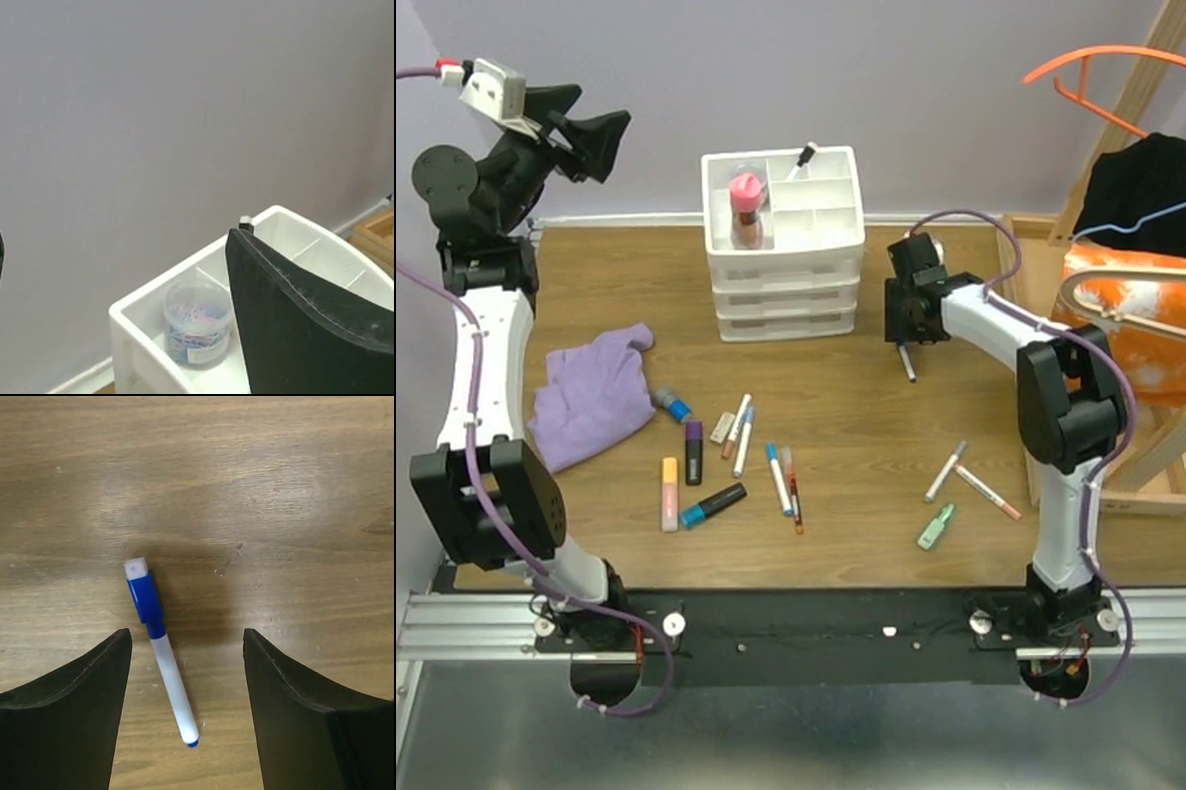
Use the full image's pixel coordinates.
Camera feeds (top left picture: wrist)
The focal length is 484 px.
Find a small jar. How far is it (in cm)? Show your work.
Pixel: (198, 321)
Edges: (198, 270), (198, 367)
Size in the image = 367 - 270 = 97 px
True size ≈ 8.5 cm
Depth = focal length · true size / size in the image = 484 · 8.5 / 97 = 42.4 cm
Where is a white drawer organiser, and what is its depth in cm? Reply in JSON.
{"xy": [301, 235], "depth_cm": 49.8}
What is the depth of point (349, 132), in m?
0.81
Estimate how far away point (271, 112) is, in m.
0.67
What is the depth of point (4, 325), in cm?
55.3
